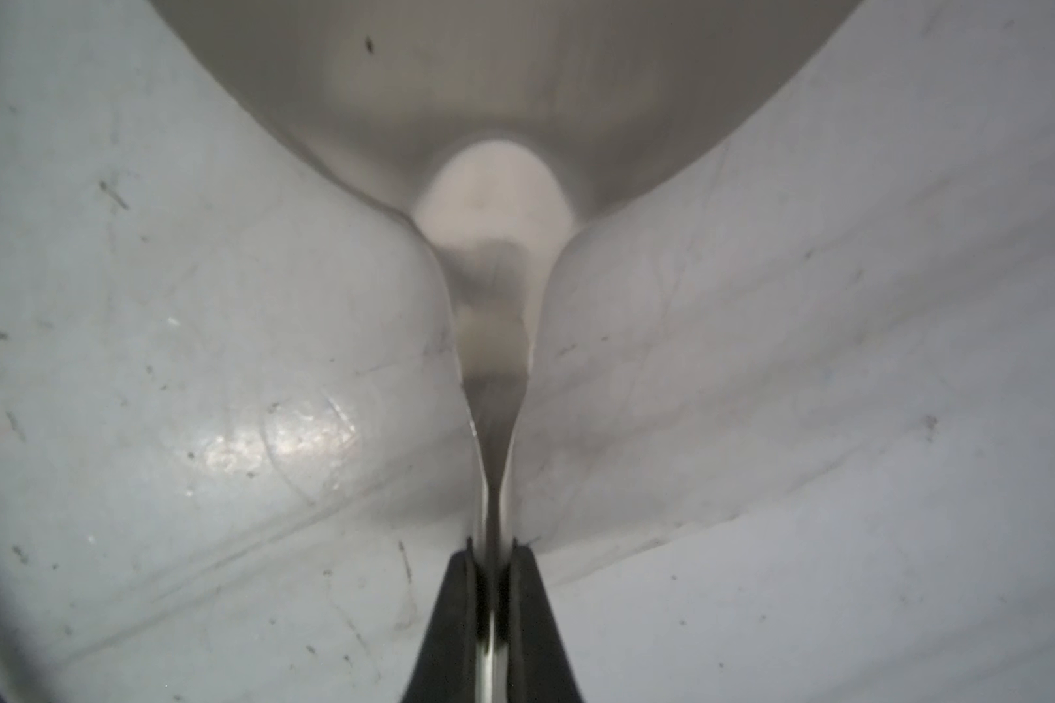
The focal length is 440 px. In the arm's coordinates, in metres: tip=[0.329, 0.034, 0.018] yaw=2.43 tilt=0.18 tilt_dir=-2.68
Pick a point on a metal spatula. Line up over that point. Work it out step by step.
Metal spatula: pixel (504, 35)
Spot straight below the gripper: (490, 553)
Offset right in the picture ≈ 0.001 m
Offset up in the picture ≈ 0.096 m
Picture right, in the arm's axes = (cos(yaw), sin(yaw)) = (cos(2.43), sin(2.43)) = (-0.757, 0.653)
Picture up, in the arm's axes = (-sin(yaw), cos(yaw)) = (-0.653, -0.757)
Move = offset right × picture right + offset up × picture up = 0.001 × (-0.757, 0.653) + 0.096 × (-0.653, -0.757) = (-0.063, -0.072) m
Goal = tip + move = (0.329, 0.034) + (-0.063, -0.072) = (0.266, -0.038) m
Length of the move = √((-0.063)² + (-0.072)²) = 0.096 m
Lined up to begin with (within 0.02 m)? 0.096 ≥ 0.02, so no
